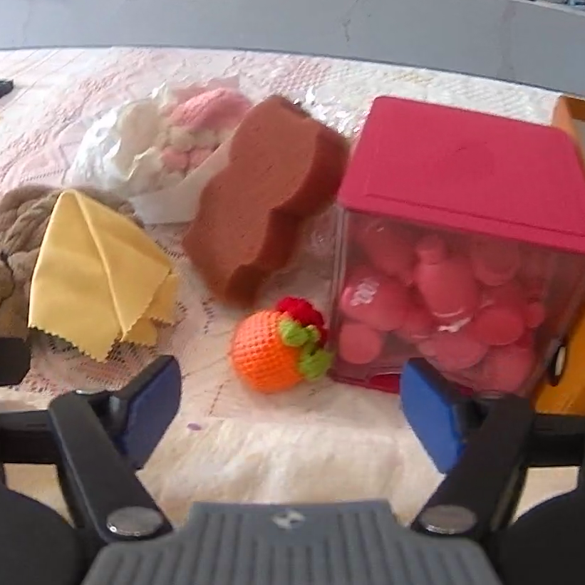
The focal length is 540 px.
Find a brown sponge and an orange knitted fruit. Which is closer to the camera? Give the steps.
Brown sponge: at (259, 202), depth ≈ 30.9 cm
Orange knitted fruit: at (273, 352), depth ≈ 26.6 cm
Comparison: 26.6 < 30.9
Closer: orange knitted fruit
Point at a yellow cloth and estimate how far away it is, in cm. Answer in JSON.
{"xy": [88, 281], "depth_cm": 27.6}
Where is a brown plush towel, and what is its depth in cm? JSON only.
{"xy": [3, 259], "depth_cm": 29.7}
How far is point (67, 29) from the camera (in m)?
1.935
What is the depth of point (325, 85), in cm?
61.0
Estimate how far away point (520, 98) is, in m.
0.611
